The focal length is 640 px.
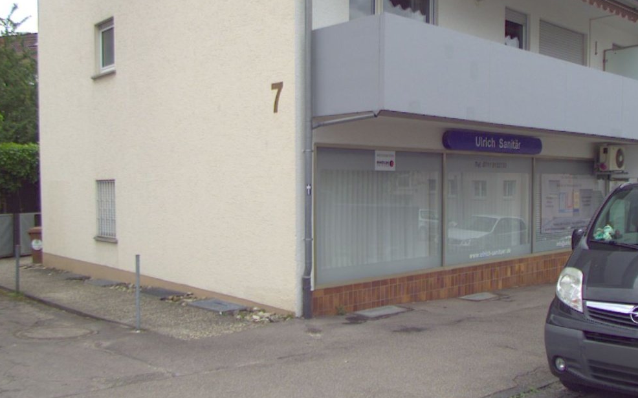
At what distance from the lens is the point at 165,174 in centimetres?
1147

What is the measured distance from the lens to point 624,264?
17.3 ft

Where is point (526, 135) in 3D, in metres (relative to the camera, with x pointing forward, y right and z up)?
(12.52, 4.03, 1.19)

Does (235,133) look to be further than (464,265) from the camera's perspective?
No

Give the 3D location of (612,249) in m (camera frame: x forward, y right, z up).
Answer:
(5.61, 2.56, -0.42)

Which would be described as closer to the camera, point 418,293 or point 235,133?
point 235,133

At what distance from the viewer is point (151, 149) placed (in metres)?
11.8

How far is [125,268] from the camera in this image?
12747mm

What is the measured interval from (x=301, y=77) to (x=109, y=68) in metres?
5.82

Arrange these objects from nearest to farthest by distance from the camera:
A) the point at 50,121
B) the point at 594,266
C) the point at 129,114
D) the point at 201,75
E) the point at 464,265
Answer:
the point at 594,266 → the point at 201,75 → the point at 464,265 → the point at 129,114 → the point at 50,121

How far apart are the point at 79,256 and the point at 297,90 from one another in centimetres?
809

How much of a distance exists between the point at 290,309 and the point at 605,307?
4655 millimetres

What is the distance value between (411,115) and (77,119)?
8914mm

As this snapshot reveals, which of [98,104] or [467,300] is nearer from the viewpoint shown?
[467,300]

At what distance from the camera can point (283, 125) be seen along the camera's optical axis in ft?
29.5

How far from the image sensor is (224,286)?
10165 mm

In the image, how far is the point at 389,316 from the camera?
9.04 metres

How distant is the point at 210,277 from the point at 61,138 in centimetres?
684

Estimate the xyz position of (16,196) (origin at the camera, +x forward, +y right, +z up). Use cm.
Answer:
(1917, -905, 6)

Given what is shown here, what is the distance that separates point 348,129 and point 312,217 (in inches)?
55.4

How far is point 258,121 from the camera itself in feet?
30.8

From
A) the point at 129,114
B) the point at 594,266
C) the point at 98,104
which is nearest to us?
the point at 594,266

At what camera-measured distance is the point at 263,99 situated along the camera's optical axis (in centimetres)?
928
